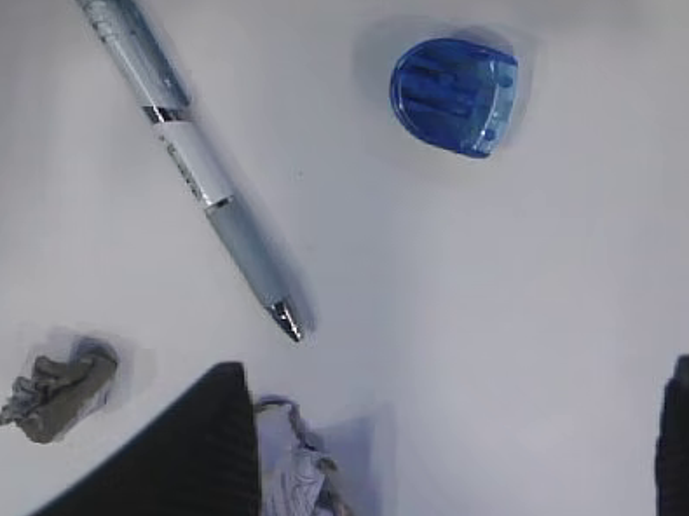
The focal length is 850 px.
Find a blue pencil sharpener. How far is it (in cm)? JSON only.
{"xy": [450, 84], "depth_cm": 28.2}
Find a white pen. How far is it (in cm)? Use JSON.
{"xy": [114, 14], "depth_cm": 28.8}
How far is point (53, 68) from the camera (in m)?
0.30
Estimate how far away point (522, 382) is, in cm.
30.7
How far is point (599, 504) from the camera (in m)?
0.31
